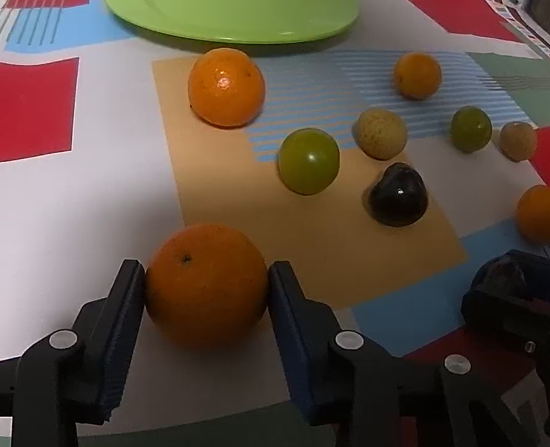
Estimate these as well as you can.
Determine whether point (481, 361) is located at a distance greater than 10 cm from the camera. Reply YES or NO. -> YES
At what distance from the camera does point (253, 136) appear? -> Roughly 18.9 cm
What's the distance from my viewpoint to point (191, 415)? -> Roughly 11.1 cm
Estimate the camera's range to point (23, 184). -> Roughly 14.6 cm
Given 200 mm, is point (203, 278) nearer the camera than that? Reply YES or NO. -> YES
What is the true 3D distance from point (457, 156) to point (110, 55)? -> Roughly 23.6 cm
